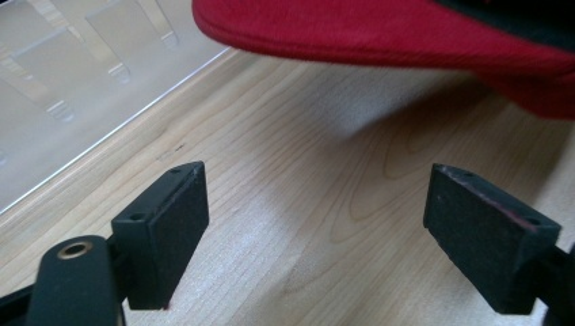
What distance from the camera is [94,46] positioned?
0.16 m

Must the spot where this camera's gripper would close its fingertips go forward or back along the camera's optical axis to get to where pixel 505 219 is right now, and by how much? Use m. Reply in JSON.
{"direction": "back", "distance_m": 0.047}

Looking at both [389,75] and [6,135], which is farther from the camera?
[389,75]

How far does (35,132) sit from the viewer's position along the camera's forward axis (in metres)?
0.16

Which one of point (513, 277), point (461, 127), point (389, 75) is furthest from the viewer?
point (389, 75)

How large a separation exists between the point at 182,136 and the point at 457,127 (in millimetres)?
166

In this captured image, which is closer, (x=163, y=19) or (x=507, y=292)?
(x=507, y=292)

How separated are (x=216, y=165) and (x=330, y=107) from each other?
0.259 ft

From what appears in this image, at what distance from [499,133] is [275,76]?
5.59 inches

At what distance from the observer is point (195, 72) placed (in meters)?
0.22

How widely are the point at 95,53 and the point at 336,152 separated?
0.15 meters

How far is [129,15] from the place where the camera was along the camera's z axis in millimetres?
165

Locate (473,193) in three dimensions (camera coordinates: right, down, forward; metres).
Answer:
(0.047, 0.007, 0.074)

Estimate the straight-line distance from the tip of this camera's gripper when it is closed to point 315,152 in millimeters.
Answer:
57

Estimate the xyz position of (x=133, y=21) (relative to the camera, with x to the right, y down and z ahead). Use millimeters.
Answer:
(-90, -83, 168)

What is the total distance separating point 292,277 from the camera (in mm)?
131

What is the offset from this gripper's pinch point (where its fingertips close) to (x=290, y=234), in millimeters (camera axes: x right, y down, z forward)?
(-8, 28, 31)

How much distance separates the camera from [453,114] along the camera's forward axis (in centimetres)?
17.1

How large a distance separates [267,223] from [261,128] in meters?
0.06

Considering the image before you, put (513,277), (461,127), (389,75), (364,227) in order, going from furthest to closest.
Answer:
(389,75) → (461,127) → (364,227) → (513,277)

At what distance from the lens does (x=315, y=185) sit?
156 mm

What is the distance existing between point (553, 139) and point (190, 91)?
222mm

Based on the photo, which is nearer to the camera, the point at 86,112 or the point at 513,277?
the point at 513,277

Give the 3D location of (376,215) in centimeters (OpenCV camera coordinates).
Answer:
(4.3, 2.5, 14.3)

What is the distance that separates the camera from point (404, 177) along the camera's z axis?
152 millimetres

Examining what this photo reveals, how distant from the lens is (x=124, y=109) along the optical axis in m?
0.19

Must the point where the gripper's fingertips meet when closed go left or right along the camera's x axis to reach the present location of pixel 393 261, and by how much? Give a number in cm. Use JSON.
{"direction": "right", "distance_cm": 3.8}
